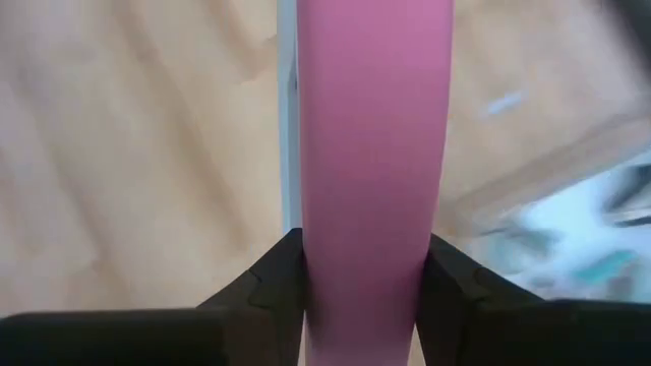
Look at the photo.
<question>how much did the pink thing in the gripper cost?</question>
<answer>can't tell from a photo</answer>
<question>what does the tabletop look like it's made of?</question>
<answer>light wood, or a wood-look surface</answer>
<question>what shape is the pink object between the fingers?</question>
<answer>It's a long, narrow strip, roughly rectangular.</answer>
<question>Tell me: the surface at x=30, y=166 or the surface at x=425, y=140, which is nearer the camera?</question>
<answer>surface at x=425, y=140</answer>
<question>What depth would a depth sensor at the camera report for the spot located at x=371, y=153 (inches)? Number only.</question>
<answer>3.0</answer>
